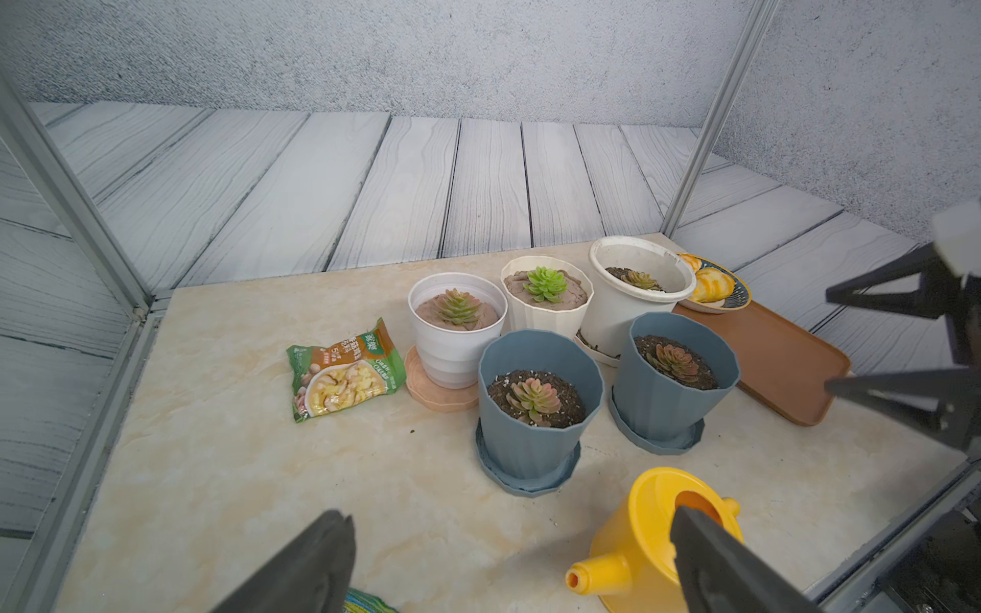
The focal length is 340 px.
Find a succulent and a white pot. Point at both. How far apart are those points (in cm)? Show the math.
Succulent: pixel (533, 399), depth ≈ 38.5 cm
White pot: pixel (451, 350), depth ≈ 42.3 cm
Offset in the image plane ≈ 10.8 cm
Depth offset = 42.3 − 38.5 = 3.8 cm
Straight-line distance = √(offset in the image plane² + depth offset²) = √(10.8² + 3.8²) = 11.4 cm
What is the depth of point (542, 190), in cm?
77.5
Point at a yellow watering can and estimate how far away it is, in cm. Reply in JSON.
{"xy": [628, 573], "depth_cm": 27.5}
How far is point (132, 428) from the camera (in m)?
0.399
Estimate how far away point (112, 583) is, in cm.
30.1
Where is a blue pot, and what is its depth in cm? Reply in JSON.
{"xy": [526, 450], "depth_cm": 34.7}
